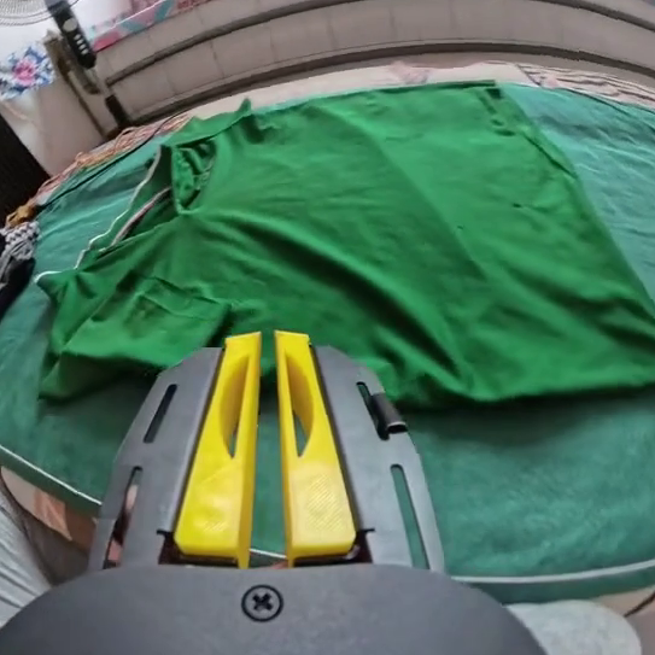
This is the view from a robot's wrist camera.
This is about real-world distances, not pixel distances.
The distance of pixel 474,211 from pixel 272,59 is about 155.8cm.
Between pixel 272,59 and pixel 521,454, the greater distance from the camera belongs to pixel 272,59.
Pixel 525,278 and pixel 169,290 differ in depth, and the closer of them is pixel 525,278.
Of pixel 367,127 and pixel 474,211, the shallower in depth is pixel 474,211.
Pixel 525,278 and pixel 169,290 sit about 48.9cm from each other.
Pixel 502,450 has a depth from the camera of 28.9cm.
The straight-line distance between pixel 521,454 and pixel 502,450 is 2.0cm.
